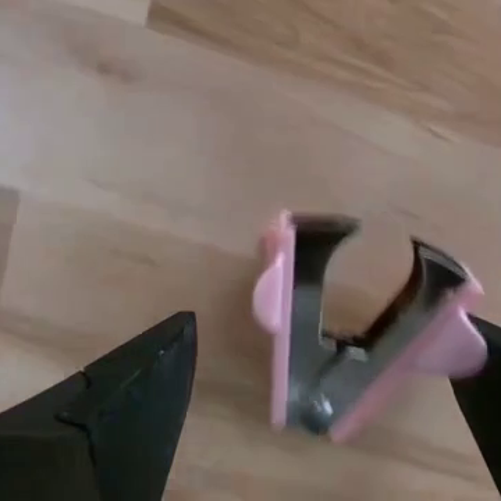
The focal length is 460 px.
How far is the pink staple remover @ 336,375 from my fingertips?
~1.1 cm.
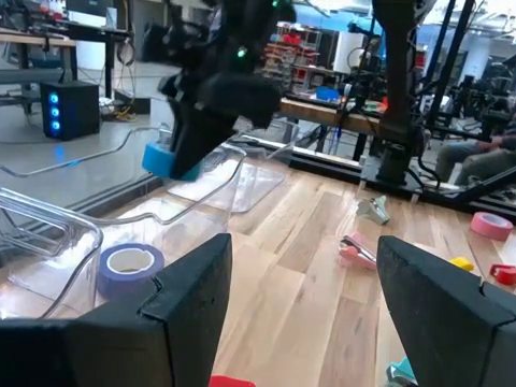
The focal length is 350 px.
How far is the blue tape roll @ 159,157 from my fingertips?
~27.4 cm.
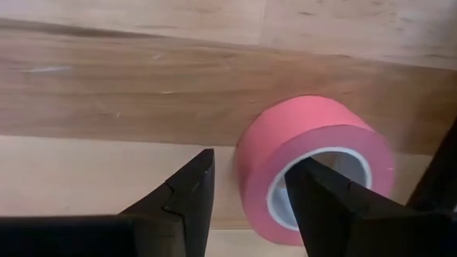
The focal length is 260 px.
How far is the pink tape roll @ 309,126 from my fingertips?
~2.7 cm.
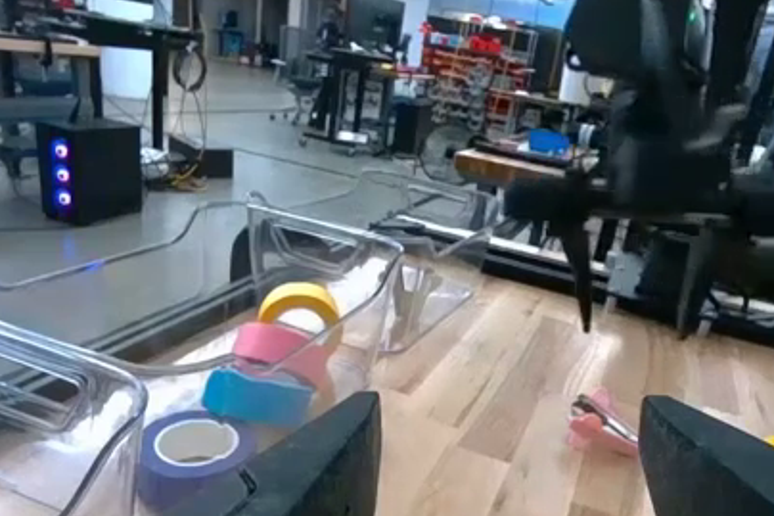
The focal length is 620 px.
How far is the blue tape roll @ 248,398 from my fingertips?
~28.7 cm.
